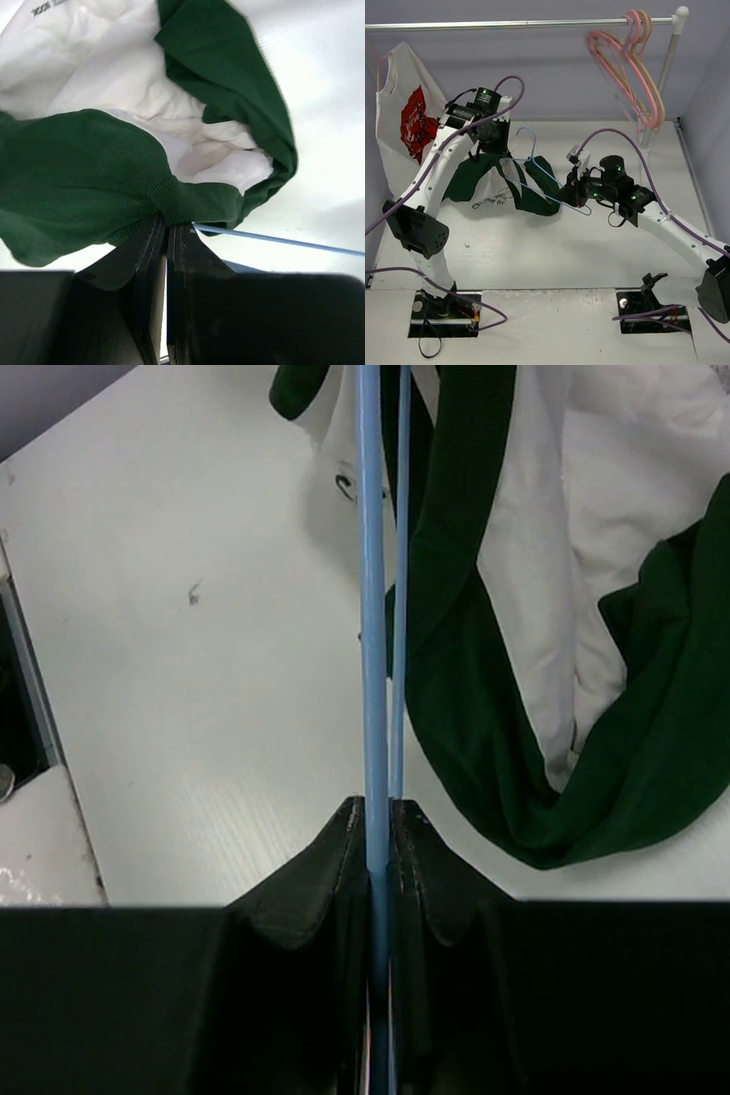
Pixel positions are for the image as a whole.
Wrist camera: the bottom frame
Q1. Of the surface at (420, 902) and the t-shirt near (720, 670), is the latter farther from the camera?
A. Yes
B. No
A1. A.

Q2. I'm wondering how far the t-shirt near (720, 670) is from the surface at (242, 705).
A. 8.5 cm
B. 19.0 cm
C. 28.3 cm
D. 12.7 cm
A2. C.

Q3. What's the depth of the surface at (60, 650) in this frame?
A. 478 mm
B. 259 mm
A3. A.

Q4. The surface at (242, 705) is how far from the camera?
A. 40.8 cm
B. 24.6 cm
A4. A.

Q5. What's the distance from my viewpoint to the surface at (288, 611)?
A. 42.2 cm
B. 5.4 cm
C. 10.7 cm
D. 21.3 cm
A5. A.

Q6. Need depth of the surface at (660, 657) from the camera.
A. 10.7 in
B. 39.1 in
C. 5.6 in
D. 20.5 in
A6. A.

